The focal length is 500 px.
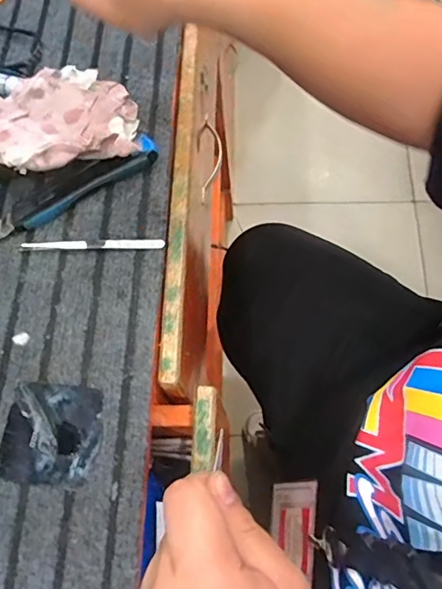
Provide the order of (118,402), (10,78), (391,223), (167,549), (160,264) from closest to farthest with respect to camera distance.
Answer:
1. (167,549)
2. (118,402)
3. (160,264)
4. (10,78)
5. (391,223)

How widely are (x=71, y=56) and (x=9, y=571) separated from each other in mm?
515

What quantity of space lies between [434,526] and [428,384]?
0.09 m

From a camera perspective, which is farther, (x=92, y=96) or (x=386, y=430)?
(x=92, y=96)

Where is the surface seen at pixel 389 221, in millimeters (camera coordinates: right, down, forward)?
(447, -194, 1330)

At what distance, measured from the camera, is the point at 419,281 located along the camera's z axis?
1.32m

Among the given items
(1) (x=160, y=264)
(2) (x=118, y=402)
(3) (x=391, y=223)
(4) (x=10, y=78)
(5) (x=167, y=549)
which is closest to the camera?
(5) (x=167, y=549)

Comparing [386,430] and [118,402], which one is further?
[118,402]

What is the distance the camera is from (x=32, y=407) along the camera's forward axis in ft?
1.36

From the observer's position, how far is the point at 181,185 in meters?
0.49

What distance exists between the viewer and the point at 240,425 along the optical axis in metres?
1.15

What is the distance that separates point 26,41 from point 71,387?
411mm

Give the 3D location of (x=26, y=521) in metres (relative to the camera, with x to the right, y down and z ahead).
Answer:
(-0.147, 0.171, 0.382)

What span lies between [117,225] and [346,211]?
39.21 inches

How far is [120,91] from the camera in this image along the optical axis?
503mm

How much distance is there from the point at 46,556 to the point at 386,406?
27.6cm

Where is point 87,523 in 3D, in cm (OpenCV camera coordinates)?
(-10.0, 17.1, 37.9)

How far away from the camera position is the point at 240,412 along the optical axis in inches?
45.44

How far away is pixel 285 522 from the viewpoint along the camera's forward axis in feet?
1.57

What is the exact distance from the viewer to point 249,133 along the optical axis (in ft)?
4.53

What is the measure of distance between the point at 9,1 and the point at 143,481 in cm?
58.2

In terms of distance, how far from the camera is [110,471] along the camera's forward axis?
39.3cm

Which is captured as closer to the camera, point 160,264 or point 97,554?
point 97,554
